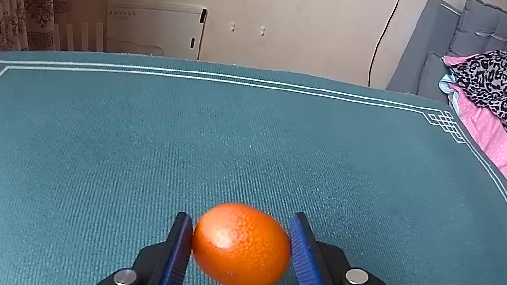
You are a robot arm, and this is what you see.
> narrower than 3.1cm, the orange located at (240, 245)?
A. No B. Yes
A
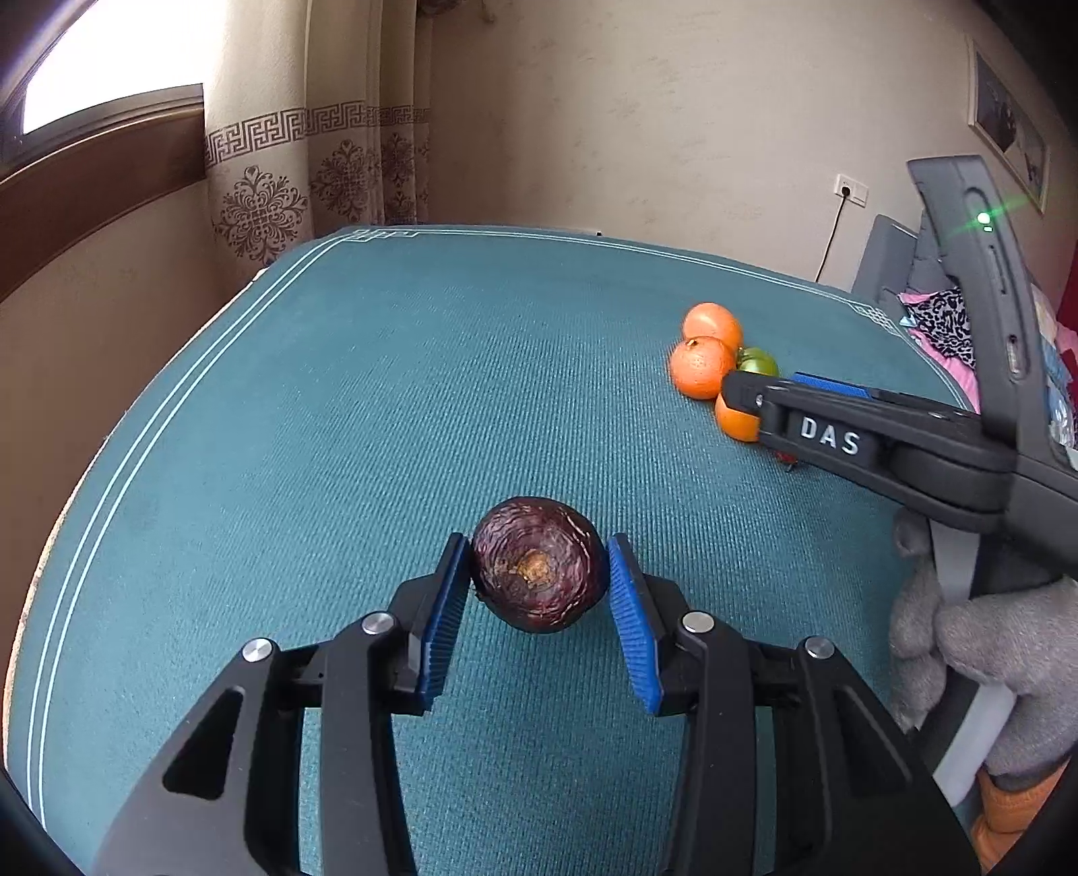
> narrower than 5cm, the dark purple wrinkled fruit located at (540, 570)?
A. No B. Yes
B
